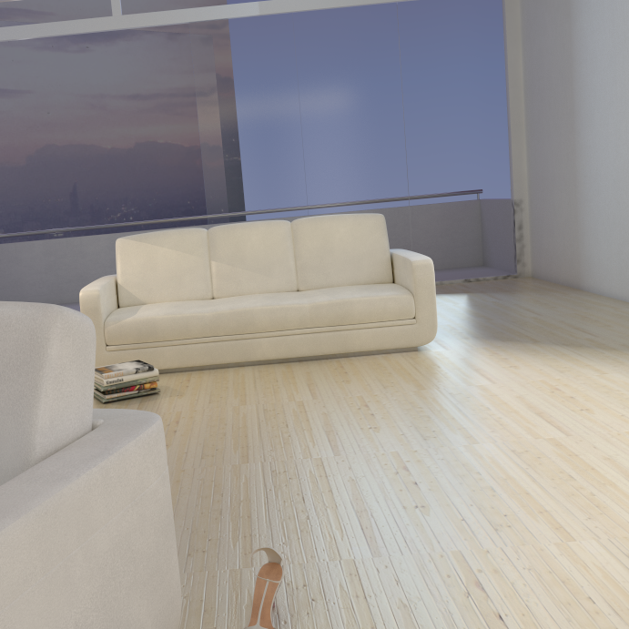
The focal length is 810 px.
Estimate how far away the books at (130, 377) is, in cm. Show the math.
Opposite edges: (94, 379), (159, 374)
Real size ≈ 36.3 cm
Size in pixels = sqrt((159 - 94)^2 + (379 - 374)^2) = 65 px
Depth = focal length * real size / size in pixels = 810 * 36.3 / 65 = 452.4 cm
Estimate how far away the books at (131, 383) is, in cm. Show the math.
Opposite edges: (94, 388), (158, 380)
Real size ≈ 35.6 cm
Size in pixels = sqrt((158 - 94)^2 + (388 - 380)^2) = 64 px
Depth = focal length * real size / size in pixels = 810 * 35.6 / 64 = 450.6 cm
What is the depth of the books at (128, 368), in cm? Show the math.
Opposite edges: (95, 374), (151, 365)
Real size ≈ 31.7 cm
Size in pixels = sqrt((151 - 95)^2 + (374 - 365)^2) = 57 px
Depth = focal length * real size / size in pixels = 810 * 31.7 / 57 = 450.5 cm
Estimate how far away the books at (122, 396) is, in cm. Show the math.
Opposite edges: (94, 396), (159, 392)
Real size ≈ 36.4 cm
Size in pixels = sqrt((159 - 94)^2 + (396 - 392)^2) = 65 px
Depth = focal length * real size / size in pixels = 810 * 36.4 / 65 = 453.6 cm
